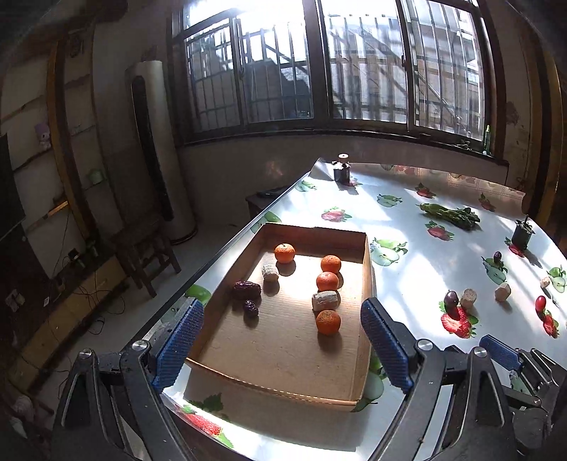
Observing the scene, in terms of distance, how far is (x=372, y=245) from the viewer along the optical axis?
0.408 metres

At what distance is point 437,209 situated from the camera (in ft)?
1.538

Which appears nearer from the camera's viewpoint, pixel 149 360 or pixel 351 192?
pixel 149 360

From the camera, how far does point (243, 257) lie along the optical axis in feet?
1.193

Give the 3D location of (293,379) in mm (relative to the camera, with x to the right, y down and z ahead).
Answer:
(12, 158, 208)

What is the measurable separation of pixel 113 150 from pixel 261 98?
1.287m

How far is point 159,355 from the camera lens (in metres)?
0.065

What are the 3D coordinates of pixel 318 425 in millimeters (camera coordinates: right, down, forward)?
(36, 190, 160)

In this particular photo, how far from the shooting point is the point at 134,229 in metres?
1.280

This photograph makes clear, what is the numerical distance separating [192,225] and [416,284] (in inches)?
80.34

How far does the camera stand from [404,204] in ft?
1.792

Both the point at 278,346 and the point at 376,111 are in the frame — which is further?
the point at 376,111

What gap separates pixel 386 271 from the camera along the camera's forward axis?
0.342 metres

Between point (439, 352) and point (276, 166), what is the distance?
1.587m

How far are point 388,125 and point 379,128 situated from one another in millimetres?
71

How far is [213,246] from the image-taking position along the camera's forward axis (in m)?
1.810

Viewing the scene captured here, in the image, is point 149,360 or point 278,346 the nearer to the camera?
point 149,360

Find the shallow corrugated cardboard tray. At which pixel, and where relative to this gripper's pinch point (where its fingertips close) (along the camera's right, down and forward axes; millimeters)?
(280, 385), offset (-2, 128, 73)
